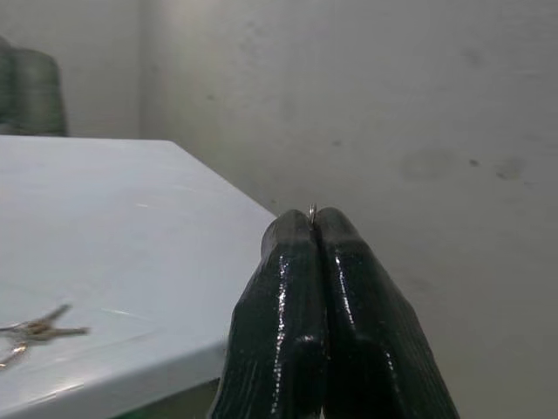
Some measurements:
Q1. Distance of the surface at (87,321) from the lens? Tell me briefly.
A1. Looks like 0.290 meters.

Q2. Along the viewing direction, how far away is the surface at (517,161)? Answer in a sentence.
A2. It's 0.407 meters away.

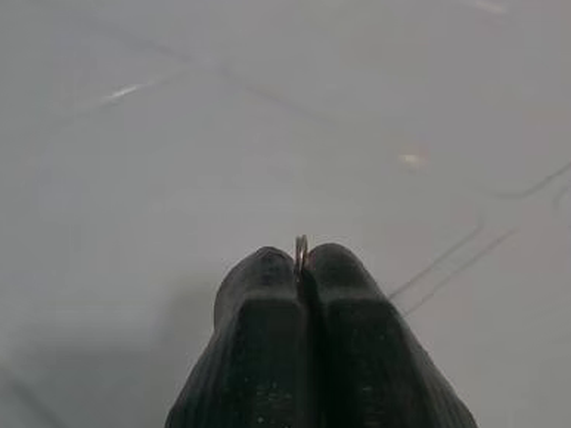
Q3. Distance of the surface at (117,59) from the lens? Tell me briefly.
A3. Looks like 0.202 meters.

Q4. Along the viewing direction, how far away is the surface at (304,39)? Answer in a sentence.
A4. It's 0.220 meters away.

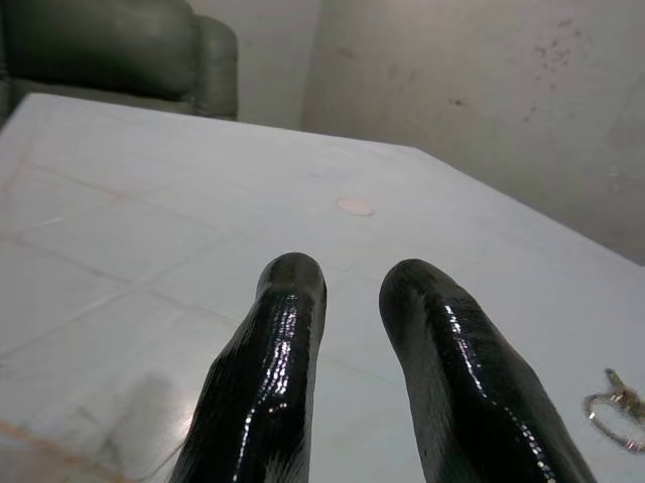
Q5. Distance of the surface at (158,379) from the lens? Tell me briefly.
A5. Looks like 0.212 meters.

Q6. Along the viewing direction, how far away is the surface at (90,237)? Answer in a sentence.
A6. It's 0.315 meters away.

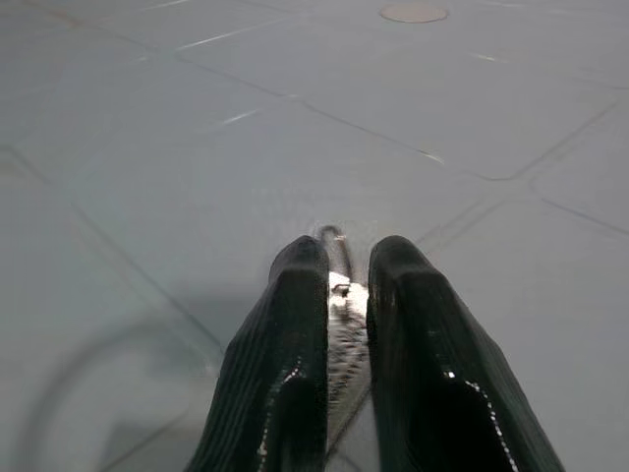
Q7. Distance of the surface at (372,61) from the lens? Tell me briefly.
A7. Looks like 0.238 meters.

Q8. Along the viewing direction, how far away is the surface at (523,306)? Answer in a sentence.
A8. It's 0.109 meters away.

